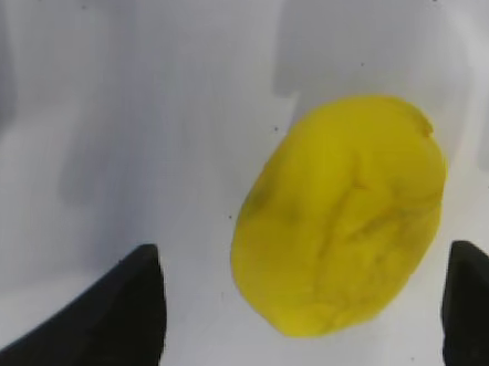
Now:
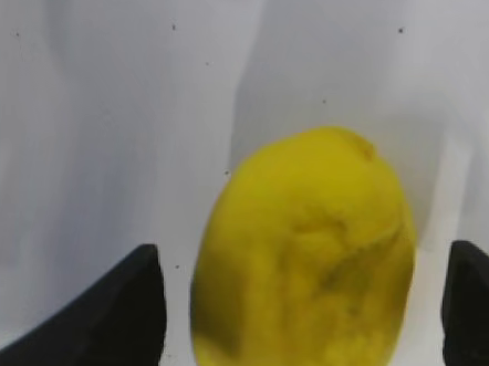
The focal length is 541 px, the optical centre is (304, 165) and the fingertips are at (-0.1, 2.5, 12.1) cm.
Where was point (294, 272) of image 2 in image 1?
[339, 218]
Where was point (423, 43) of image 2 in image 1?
[455, 11]
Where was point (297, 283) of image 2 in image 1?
[340, 225]
